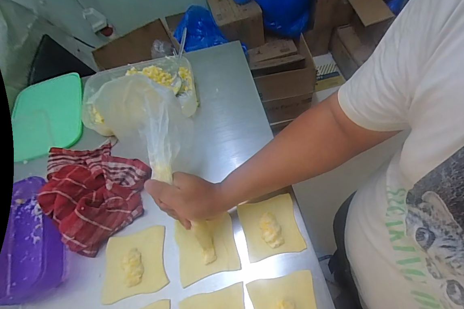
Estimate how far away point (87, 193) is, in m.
0.469
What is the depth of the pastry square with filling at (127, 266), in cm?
43.6
